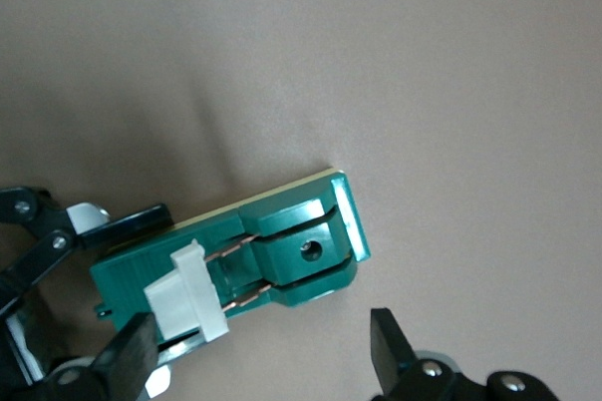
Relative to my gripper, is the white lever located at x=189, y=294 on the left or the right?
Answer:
left
